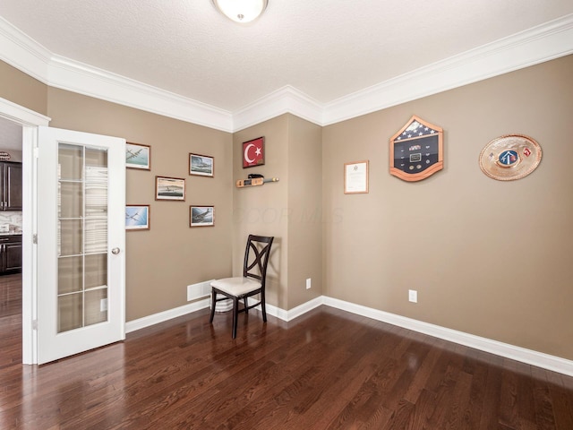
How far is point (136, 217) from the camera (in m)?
3.010
